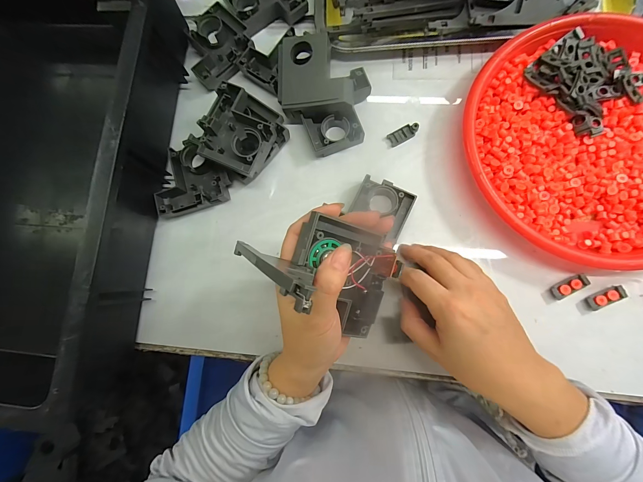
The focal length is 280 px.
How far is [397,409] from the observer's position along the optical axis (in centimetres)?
23.4

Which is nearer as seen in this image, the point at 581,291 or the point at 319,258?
the point at 319,258

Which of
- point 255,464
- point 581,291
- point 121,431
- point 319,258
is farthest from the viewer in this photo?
point 121,431

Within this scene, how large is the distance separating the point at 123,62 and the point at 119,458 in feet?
2.516

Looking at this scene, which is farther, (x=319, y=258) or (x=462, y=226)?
(x=462, y=226)

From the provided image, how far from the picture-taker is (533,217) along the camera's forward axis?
27.0 centimetres

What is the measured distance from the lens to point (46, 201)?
1.074 ft

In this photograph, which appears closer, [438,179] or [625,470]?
[625,470]

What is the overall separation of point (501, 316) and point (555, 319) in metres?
0.109

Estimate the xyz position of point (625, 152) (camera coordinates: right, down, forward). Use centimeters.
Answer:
(29.7, -8.7, 27.3)

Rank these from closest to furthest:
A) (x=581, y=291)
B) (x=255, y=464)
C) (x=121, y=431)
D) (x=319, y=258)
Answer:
(x=319, y=258) < (x=255, y=464) < (x=581, y=291) < (x=121, y=431)

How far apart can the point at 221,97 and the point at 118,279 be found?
0.209 metres

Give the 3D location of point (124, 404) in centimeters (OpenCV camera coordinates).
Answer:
(-45.8, 38.2, 64.9)

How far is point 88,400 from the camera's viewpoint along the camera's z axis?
0.598 m

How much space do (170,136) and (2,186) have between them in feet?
0.952

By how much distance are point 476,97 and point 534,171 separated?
0.307 ft

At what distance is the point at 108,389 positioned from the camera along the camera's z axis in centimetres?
62.2

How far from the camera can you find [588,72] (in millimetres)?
277

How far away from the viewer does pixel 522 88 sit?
28.6 cm

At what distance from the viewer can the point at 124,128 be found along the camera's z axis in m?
0.237

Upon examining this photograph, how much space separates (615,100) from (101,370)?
0.938 metres

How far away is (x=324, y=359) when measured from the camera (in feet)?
0.666

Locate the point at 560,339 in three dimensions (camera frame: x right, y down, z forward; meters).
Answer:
(0.233, 0.096, 0.272)
